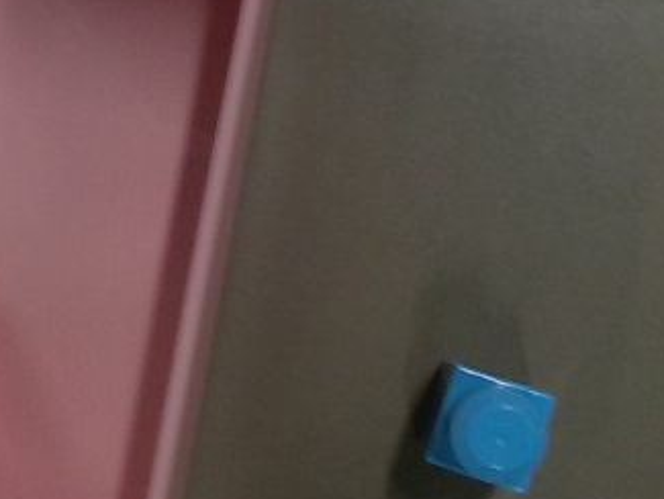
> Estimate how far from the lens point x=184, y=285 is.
33.0 cm
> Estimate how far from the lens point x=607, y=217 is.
33.2 cm
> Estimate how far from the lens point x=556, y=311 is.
33.0 cm
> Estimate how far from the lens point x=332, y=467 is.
32.6 cm
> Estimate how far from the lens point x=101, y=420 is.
32.7 cm
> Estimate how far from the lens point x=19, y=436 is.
32.8 cm
